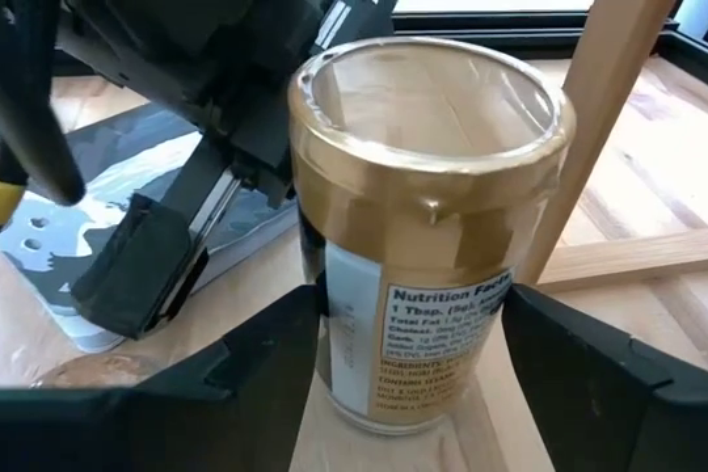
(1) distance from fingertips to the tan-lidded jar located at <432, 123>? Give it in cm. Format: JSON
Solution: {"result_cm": 4.6}
